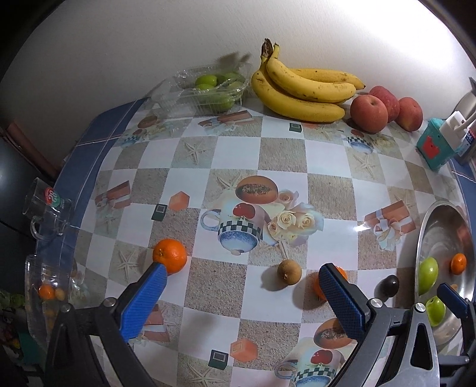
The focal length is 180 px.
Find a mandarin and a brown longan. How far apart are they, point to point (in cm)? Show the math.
Mandarin: at (170, 256), depth ≈ 17.8 cm
Brown longan: at (289, 272), depth ≈ 16.5 cm
Offset in the image plane ≈ 12.2 cm
Depth offset = 17.8 - 16.5 = 1.3 cm
Total distance = sqrt(offset in the image plane^2 + depth offset^2) = sqrt(12.2^2 + 1.3^2) = 12.3 cm
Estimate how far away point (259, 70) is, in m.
0.248
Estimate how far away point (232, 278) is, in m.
0.191
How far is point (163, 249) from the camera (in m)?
0.178
